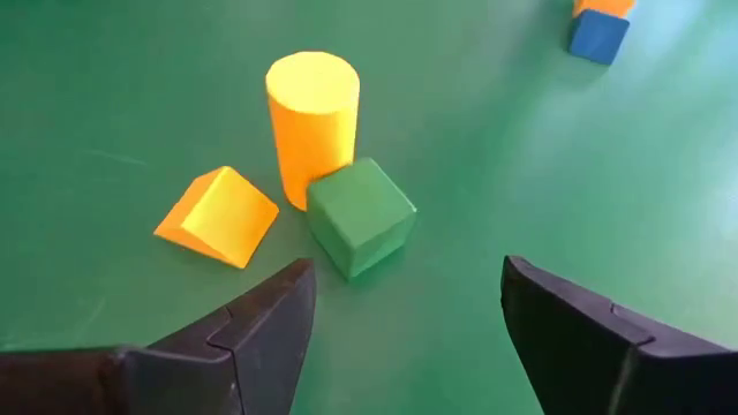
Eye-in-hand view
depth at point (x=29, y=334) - 12.4 cm.
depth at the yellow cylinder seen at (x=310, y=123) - 11.4 cm.
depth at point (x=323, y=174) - 13.7 cm.
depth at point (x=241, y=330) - 6.4 cm.
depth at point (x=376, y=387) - 12.8 cm.
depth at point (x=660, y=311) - 15.5 cm.
